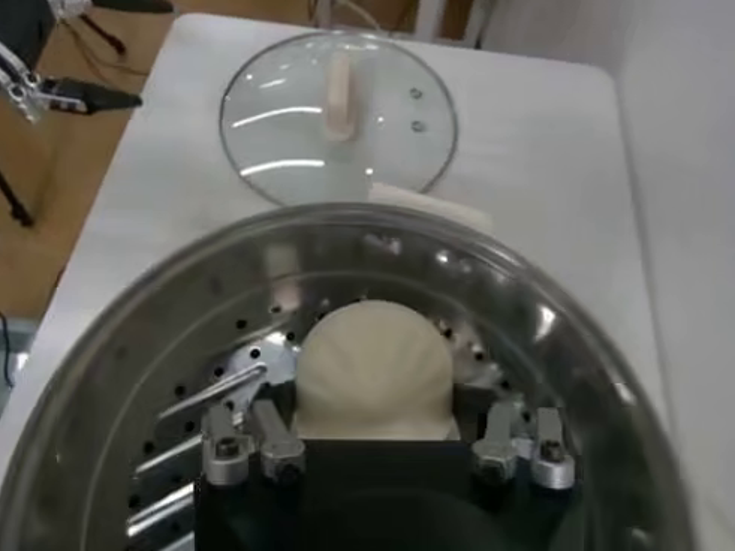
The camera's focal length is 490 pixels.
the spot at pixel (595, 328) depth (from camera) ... 25.0 cm
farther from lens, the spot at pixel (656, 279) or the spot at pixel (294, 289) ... the spot at pixel (656, 279)
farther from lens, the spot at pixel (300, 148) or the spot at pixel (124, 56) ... the spot at pixel (124, 56)
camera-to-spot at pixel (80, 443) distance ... 24.6 cm
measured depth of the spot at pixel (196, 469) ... 27.6 cm
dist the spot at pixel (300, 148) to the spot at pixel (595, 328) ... 40.5 cm
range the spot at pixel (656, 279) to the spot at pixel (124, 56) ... 181.4 cm
